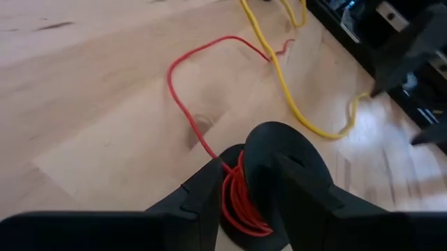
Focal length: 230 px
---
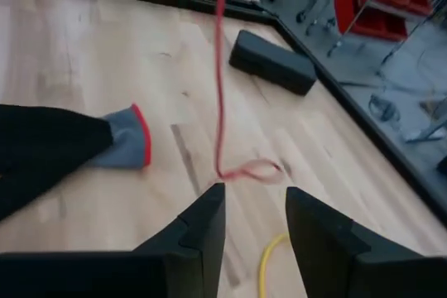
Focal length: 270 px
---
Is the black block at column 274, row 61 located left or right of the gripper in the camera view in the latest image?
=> Right.
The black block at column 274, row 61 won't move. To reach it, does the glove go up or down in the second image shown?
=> Up.
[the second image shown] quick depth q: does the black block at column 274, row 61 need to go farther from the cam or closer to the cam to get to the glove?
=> Closer.
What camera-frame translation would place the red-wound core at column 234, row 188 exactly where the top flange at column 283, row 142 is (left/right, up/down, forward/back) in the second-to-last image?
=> Right 26 millimeters, up 22 millimeters, forward 10 millimeters.
